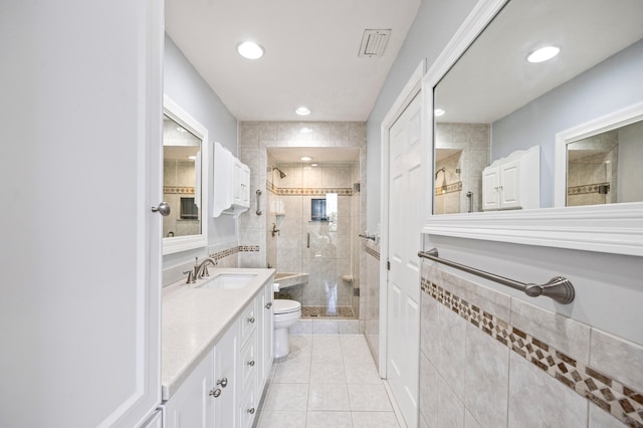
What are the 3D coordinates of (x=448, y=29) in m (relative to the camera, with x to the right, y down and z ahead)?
(0.52, -0.76, 1.08)

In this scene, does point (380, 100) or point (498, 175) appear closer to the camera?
point (498, 175)

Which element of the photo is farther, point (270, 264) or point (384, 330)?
point (270, 264)

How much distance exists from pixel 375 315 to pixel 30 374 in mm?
2404

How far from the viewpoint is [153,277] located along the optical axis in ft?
2.00

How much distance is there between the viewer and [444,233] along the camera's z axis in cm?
107

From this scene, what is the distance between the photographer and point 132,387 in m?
0.54

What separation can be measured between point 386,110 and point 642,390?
6.63 ft

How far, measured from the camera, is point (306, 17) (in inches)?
58.4

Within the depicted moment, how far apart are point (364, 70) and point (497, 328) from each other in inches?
74.8

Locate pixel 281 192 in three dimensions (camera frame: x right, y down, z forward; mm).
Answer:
(-623, -339, 4109)

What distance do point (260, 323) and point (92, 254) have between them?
1.57 metres

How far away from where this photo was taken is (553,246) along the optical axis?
587 mm

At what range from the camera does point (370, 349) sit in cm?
269

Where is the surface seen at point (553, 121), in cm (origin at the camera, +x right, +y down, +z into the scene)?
(54, -22, 61)

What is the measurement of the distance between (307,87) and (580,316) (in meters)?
2.26

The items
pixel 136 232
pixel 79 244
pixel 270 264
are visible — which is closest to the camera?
pixel 79 244

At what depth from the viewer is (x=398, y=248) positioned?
6.16ft

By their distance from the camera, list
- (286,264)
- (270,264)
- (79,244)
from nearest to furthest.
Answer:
(79,244) → (270,264) → (286,264)

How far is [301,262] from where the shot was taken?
13.4 ft

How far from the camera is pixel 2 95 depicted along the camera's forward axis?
0.35 metres

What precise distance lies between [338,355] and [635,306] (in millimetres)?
2496
